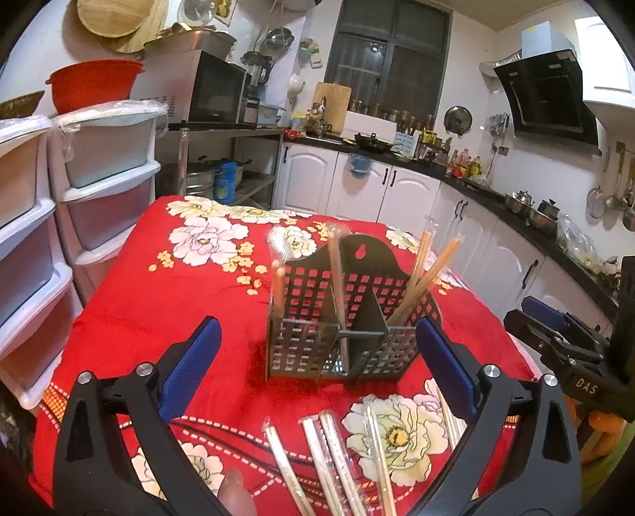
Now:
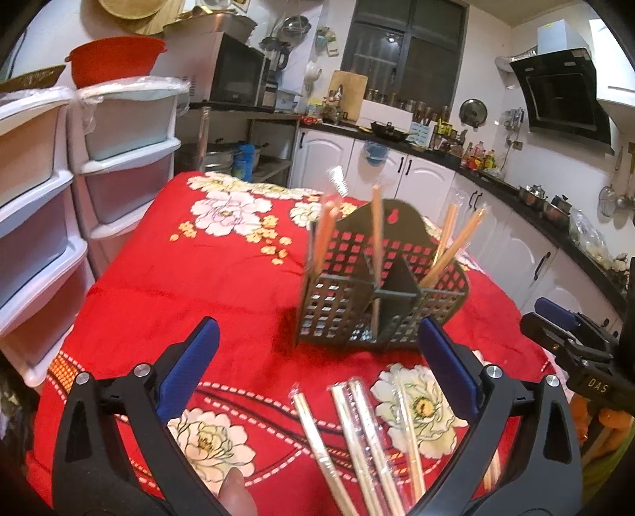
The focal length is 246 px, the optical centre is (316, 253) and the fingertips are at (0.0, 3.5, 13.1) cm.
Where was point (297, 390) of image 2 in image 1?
[269, 424]
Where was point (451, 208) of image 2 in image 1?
[425, 237]
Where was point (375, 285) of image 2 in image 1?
[339, 327]
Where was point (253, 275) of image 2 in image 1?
[228, 307]
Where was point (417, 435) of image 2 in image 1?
[389, 464]
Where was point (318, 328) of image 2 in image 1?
[288, 364]
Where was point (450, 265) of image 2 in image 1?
[423, 296]
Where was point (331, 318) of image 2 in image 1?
[299, 355]
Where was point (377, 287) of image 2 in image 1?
[342, 328]
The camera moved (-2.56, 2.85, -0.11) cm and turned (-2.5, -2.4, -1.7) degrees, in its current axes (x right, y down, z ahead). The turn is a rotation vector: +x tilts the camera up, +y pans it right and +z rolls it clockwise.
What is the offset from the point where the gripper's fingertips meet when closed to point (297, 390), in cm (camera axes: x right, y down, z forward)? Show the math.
Match in image 1: (269, 424)
Lens distortion: too large to triangulate
Depth: about 21.2 cm
Right of the camera: about -1.9 cm
Down from the camera: about 13.4 cm
Offset = (right, down, depth) - fingertips = (-1.9, 13.4, 21.2) - (0.0, 3.5, 13.1) = (-1.9, 9.9, 8.1) cm
Between the fingers? no
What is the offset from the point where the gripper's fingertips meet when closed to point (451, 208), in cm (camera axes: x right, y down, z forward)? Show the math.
Match in image 1: (425, 237)
Lens distortion: too large to triangulate
Depth: about 26.6 cm
Right of the camera: about 16.6 cm
Down from the camera: about -5.6 cm
Offset = (right, down, depth) - fingertips = (16.6, -5.6, 26.6) - (0.0, 3.5, 13.1) = (16.6, -9.1, 13.5) cm
Between the fingers? no
